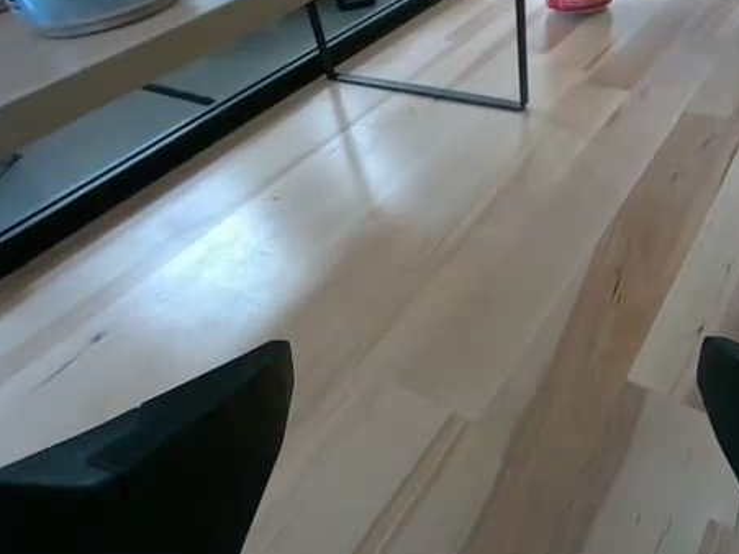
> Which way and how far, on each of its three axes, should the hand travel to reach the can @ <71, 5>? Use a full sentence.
Getting the fingertips onto the can @ <71, 5> requires moving 13 cm to the left, 8 cm up and 9 cm forward.
